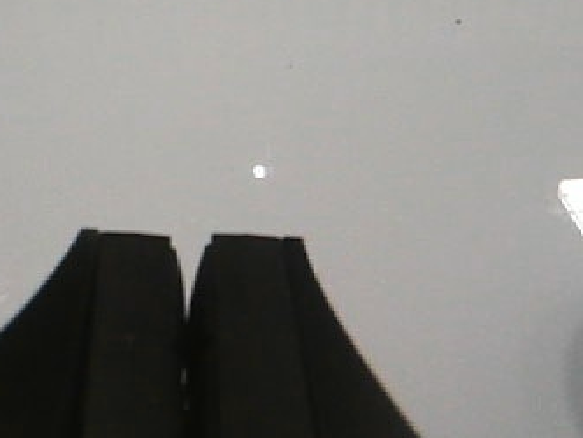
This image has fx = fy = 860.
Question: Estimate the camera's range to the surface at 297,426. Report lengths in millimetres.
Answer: 83 millimetres.

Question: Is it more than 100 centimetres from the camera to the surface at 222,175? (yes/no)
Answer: No.

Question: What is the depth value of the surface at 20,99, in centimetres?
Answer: 60.6 centimetres.

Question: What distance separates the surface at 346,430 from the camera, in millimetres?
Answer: 83 millimetres.

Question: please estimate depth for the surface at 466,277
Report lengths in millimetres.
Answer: 490 millimetres.

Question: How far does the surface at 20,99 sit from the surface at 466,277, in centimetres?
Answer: 33.3 centimetres.

